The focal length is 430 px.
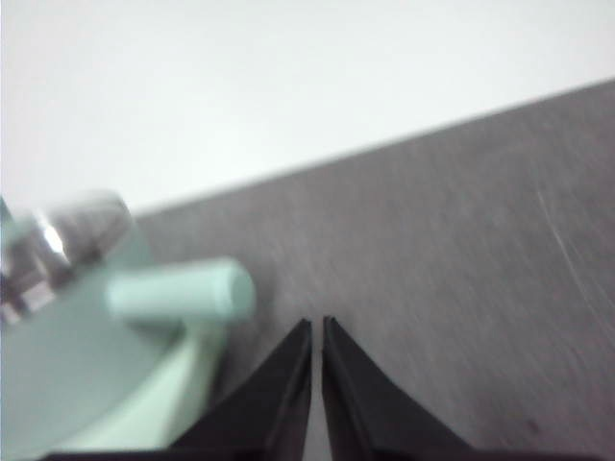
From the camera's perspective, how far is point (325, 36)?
25.52 inches

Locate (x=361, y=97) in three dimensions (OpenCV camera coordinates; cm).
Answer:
(7.4, -20.9, 68.7)

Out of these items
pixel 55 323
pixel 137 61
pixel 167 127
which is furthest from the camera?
pixel 167 127

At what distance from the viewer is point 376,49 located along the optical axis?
25.78 inches

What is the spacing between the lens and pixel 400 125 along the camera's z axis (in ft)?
2.318

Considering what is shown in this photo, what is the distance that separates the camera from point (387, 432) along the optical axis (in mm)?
69

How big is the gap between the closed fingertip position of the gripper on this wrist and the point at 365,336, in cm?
22.4

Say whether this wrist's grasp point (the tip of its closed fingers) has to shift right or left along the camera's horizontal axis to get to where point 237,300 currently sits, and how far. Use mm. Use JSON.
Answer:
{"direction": "left", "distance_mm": 43}

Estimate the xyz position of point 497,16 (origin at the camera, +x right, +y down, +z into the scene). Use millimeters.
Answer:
(263, -307, 629)

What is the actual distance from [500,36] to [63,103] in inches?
27.03

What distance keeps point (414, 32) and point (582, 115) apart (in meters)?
0.259

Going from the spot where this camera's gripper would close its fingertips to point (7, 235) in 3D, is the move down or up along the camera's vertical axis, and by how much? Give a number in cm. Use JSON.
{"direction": "up", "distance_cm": 2.6}

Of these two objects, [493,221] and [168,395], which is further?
[493,221]

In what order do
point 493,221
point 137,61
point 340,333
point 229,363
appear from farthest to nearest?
point 137,61, point 493,221, point 229,363, point 340,333

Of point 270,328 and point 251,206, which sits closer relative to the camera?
point 270,328

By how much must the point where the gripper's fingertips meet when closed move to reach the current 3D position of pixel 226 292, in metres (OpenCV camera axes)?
(-0.048, 0.004, 0.105)

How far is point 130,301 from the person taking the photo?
0.255 m

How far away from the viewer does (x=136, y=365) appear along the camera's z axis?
0.894ft

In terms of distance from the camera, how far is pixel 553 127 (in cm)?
57.7

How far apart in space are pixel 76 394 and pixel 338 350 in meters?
0.216

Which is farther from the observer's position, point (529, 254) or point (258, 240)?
point (258, 240)

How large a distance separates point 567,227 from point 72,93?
0.719 metres

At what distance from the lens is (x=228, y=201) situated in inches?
27.92

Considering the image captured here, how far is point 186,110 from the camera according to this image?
0.705m

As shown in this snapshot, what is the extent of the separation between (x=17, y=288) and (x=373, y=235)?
0.328 meters

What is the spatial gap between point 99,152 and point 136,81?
145 mm

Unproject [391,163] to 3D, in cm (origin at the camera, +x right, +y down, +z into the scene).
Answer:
(11.3, -9.7, 63.9)
